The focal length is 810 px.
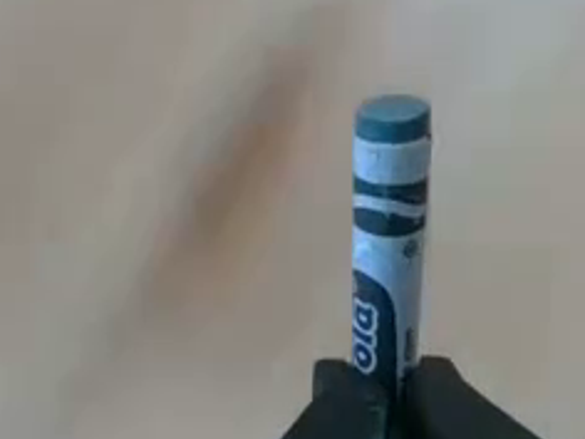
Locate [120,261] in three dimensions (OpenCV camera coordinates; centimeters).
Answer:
(-3.4, 0.8, 15.8)

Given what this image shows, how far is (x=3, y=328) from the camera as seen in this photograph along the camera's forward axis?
0.158m

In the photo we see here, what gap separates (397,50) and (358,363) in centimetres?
7.9

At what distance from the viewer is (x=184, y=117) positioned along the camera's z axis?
0.157m

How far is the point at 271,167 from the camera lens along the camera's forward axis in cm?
15.8

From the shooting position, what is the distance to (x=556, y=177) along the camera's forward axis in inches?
6.31

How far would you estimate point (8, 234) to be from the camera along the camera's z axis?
157 millimetres

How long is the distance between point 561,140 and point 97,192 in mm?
92

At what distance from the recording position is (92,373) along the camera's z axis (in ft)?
0.523

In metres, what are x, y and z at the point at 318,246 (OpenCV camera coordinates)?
(0.005, 0.006, 0.159)

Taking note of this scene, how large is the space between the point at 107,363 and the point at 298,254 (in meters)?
0.044

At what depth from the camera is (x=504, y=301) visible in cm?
16.1

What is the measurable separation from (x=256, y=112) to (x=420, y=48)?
0.113 ft

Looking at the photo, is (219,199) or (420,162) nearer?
(420,162)

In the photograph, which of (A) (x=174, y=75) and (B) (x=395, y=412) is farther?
(A) (x=174, y=75)

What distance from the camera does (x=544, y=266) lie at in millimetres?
161
